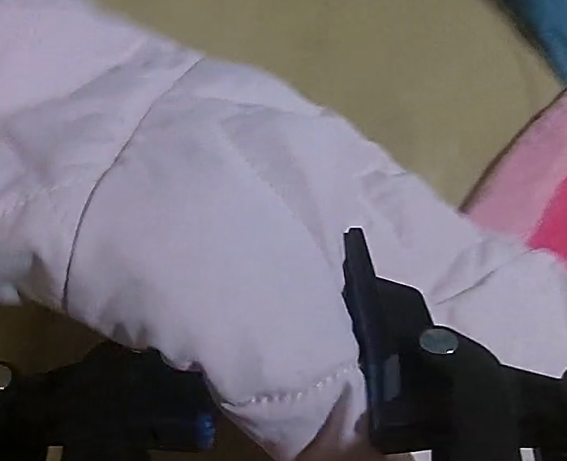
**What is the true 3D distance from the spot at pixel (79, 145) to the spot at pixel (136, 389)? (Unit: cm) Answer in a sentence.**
The actual distance between the spot at pixel (79, 145) and the spot at pixel (136, 389) is close to 5.3 cm.

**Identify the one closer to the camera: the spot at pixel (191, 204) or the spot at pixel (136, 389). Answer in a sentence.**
Of the spot at pixel (191, 204) and the spot at pixel (136, 389), the lower depth value goes to the spot at pixel (136, 389).

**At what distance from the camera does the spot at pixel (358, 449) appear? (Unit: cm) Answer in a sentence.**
The camera sees the spot at pixel (358, 449) at a depth of 8.7 cm.

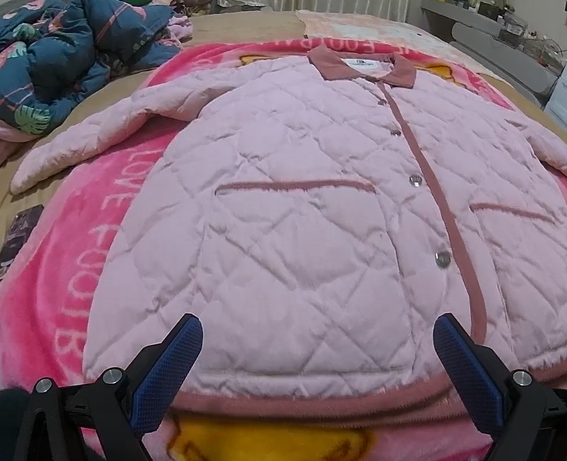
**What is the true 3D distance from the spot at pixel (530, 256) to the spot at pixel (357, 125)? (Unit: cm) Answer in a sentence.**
The actual distance between the spot at pixel (530, 256) and the spot at pixel (357, 125) is close to 26.2 cm.

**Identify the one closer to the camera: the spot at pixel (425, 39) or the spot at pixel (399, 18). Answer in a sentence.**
Of the spot at pixel (425, 39) and the spot at pixel (399, 18), the lower depth value goes to the spot at pixel (425, 39).

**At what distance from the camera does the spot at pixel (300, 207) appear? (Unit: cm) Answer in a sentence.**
The camera sees the spot at pixel (300, 207) at a depth of 22.8 cm.

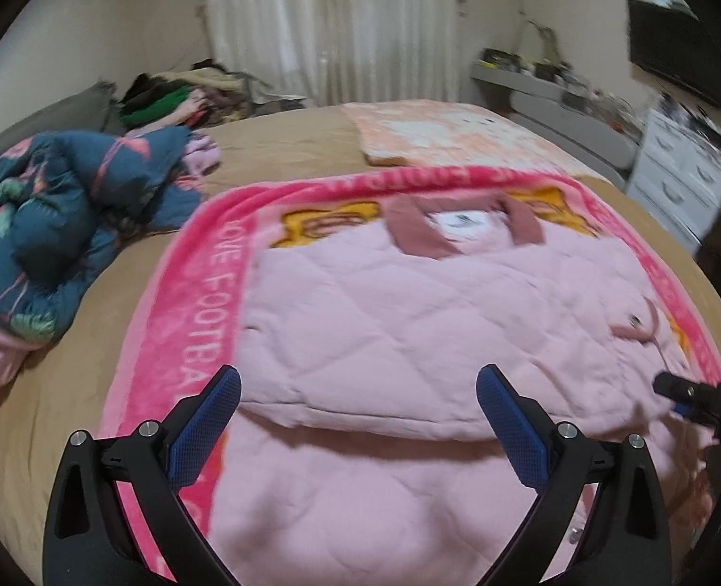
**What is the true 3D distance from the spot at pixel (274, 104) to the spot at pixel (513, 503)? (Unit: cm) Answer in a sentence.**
The actual distance between the spot at pixel (274, 104) and the spot at pixel (513, 503) is close to 253.0 cm.

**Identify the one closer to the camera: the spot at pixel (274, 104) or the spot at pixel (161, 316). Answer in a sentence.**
Of the spot at pixel (274, 104) and the spot at pixel (161, 316), the lower depth value goes to the spot at pixel (161, 316).

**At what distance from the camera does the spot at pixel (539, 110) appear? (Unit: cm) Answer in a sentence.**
The camera sees the spot at pixel (539, 110) at a depth of 144.1 cm.

